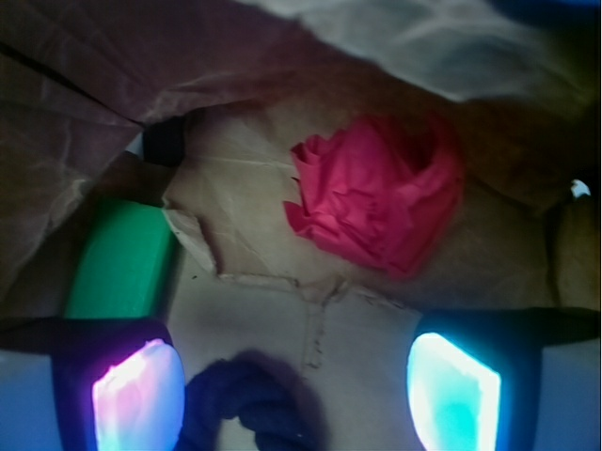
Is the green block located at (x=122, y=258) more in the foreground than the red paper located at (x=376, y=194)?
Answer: No
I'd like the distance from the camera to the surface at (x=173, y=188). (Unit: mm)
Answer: Looks like 118 mm.
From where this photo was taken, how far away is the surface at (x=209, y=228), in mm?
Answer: It's about 114 mm away.
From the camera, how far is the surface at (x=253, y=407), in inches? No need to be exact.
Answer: About 4 in from the camera.
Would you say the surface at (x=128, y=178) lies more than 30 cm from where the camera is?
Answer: No
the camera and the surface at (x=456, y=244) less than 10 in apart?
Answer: Yes
